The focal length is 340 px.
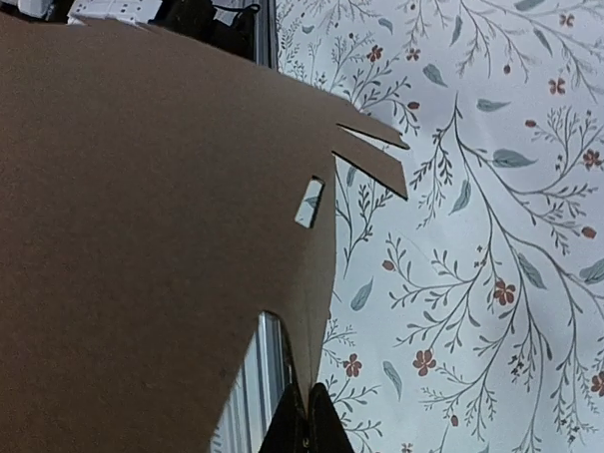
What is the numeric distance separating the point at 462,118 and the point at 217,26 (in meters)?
0.41

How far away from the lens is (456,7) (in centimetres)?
23.9

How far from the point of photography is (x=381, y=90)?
28.7 cm

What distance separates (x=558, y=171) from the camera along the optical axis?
0.566 ft

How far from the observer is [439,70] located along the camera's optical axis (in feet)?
0.81

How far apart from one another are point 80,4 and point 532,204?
25.78 inches

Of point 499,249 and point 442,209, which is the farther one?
point 442,209

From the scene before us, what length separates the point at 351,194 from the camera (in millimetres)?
291

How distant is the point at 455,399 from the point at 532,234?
119 millimetres

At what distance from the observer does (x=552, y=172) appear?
0.17 meters

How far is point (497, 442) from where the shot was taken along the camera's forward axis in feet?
0.54

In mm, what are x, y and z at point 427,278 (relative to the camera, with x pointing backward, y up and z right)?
(-227, -37, 89)

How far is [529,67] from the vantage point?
7.51 inches

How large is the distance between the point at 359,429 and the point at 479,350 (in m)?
0.16

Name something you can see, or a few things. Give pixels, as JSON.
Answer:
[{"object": "box", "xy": [130, 233]}]

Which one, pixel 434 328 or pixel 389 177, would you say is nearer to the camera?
pixel 434 328

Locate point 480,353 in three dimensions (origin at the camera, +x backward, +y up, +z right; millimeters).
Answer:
(-189, -82, 115)

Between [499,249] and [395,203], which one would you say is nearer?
[499,249]
